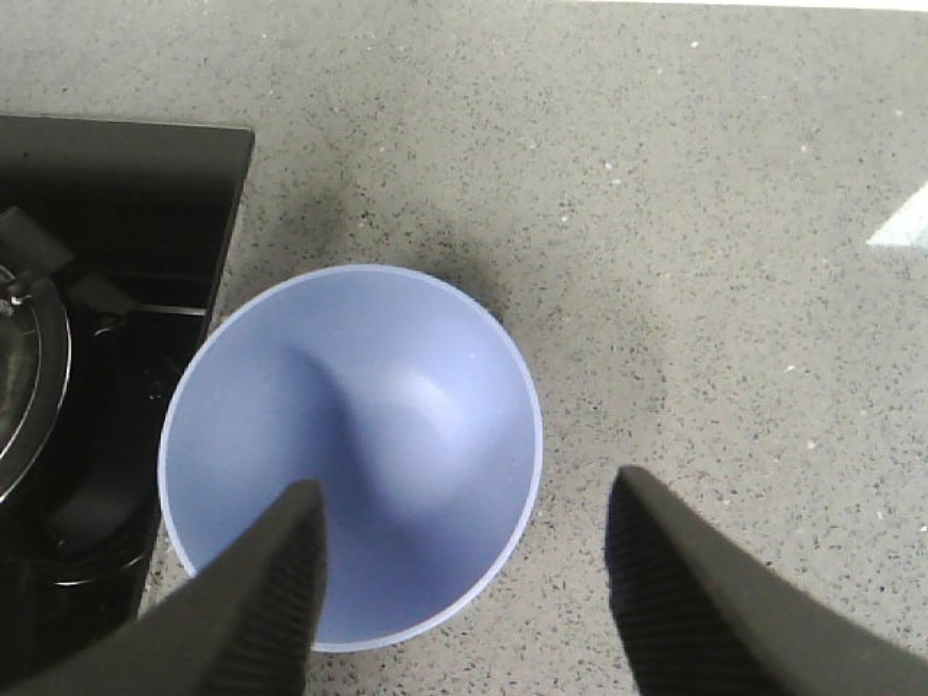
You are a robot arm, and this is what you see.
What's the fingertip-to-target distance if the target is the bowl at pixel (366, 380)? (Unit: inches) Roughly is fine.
9

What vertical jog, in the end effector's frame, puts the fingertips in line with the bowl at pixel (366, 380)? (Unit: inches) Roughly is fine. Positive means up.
-3

